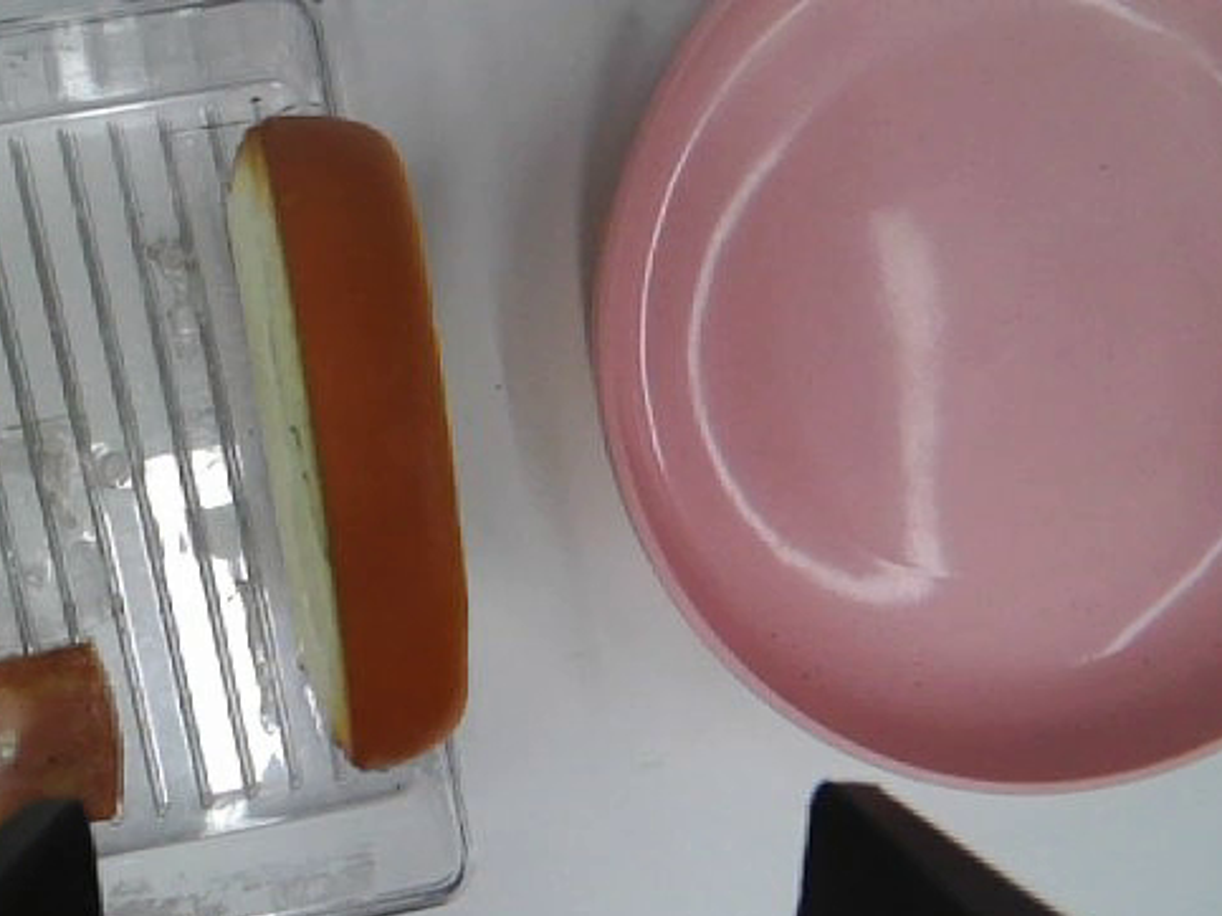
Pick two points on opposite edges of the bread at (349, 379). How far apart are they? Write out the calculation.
Actual size ≈ 9.3 cm
Opposite edges: (306, 117), (411, 758)
Size in the image = √((411 − 306)² + (758 − 117)²) = 650 px
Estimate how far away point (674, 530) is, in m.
0.29
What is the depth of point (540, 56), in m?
0.29
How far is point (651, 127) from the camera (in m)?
0.27
